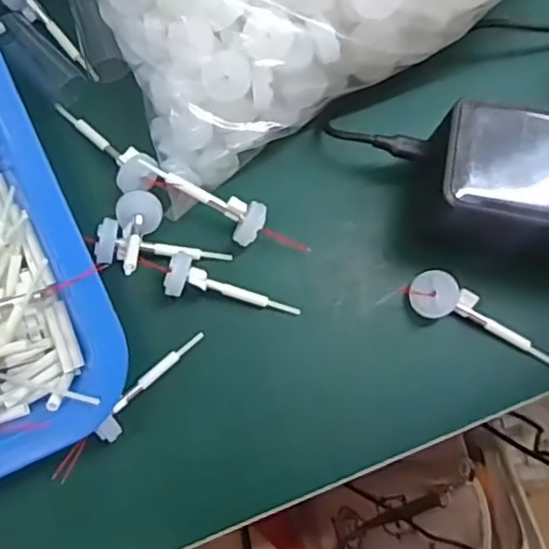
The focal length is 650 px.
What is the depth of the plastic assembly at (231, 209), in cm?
30.3
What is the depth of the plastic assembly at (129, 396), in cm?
28.7
